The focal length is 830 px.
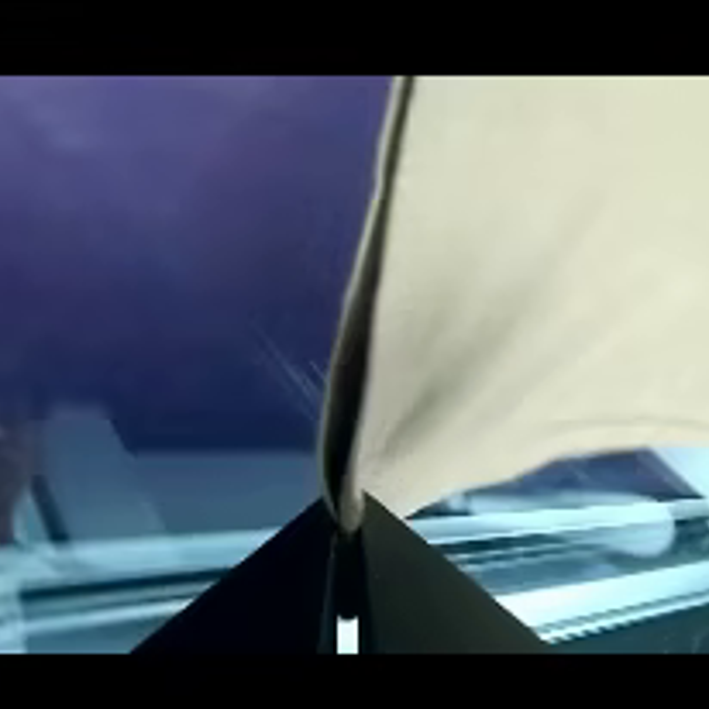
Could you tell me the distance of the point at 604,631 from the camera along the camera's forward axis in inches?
17.10

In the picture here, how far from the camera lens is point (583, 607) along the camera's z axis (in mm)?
407

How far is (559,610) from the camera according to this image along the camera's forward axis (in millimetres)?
397

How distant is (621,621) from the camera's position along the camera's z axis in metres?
0.440
